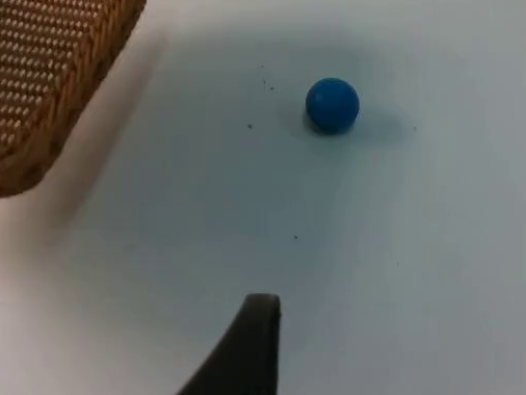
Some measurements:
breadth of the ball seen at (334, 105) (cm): 4
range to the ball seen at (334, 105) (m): 0.48
